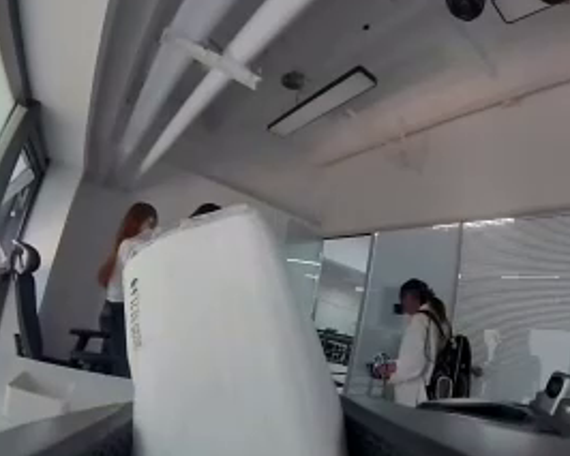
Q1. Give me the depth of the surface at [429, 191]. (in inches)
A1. 138.0 in.

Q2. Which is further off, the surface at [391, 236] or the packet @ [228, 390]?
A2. The surface at [391, 236].

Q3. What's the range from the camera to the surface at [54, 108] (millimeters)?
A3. 1281 mm.

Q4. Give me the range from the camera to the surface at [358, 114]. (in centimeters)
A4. 364.1 cm.

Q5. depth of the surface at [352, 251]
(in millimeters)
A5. 4252 mm.

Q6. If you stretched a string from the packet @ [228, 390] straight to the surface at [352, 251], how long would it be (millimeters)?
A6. 4285 mm.

